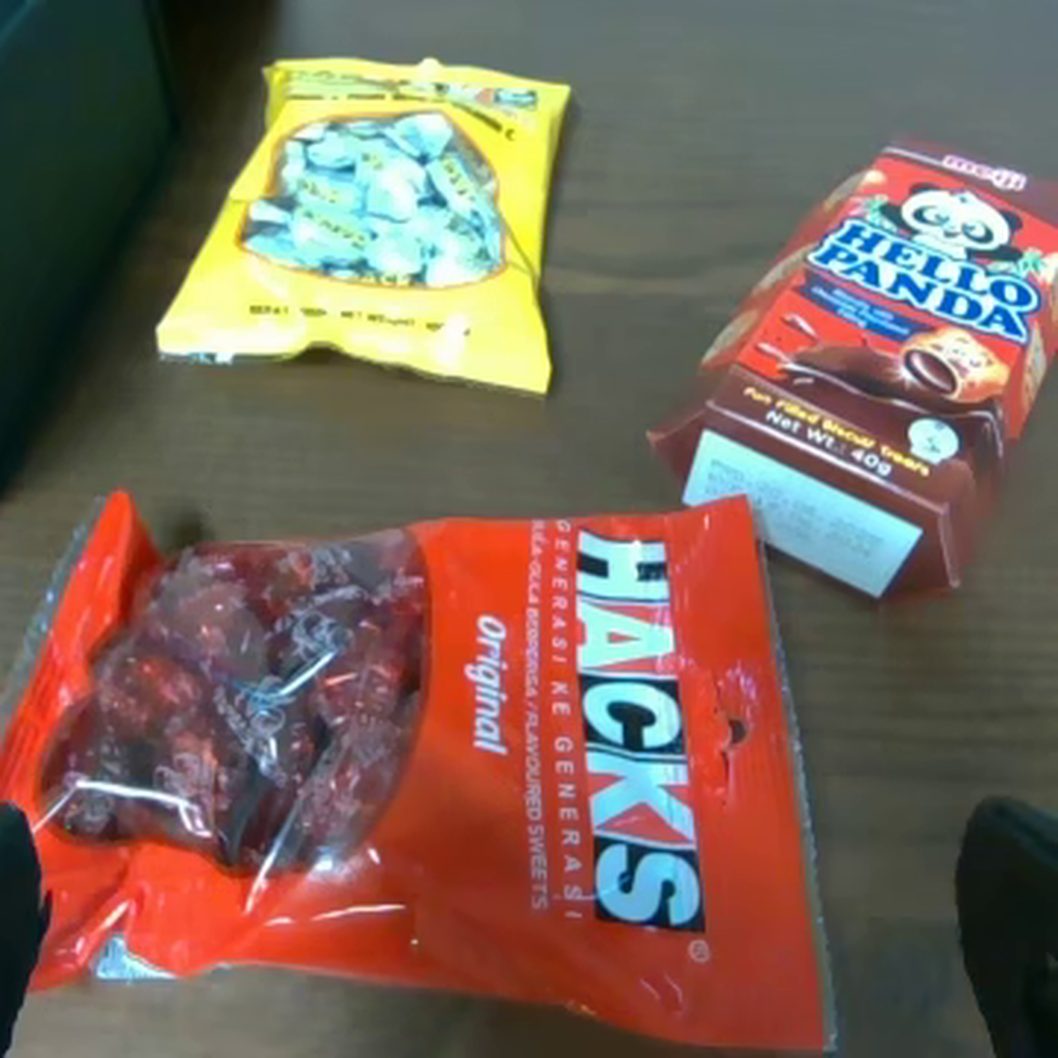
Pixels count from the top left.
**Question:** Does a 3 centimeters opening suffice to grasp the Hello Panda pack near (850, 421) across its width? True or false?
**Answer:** false

